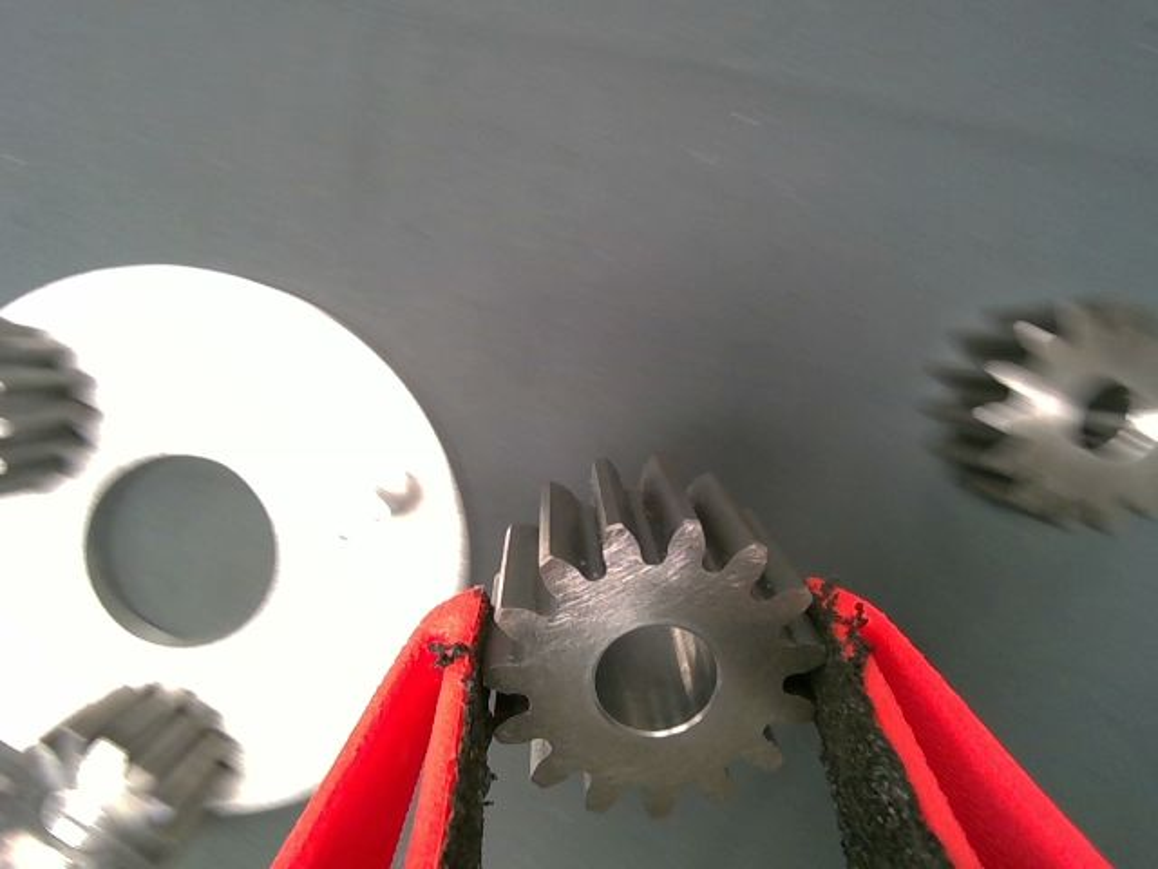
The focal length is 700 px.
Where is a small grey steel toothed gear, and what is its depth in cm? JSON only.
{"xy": [625, 692], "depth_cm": 8.8}
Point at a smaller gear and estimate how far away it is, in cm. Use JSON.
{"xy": [46, 411], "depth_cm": 15.3}
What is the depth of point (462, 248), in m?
0.170
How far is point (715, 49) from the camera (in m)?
0.168
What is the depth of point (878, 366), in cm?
17.8
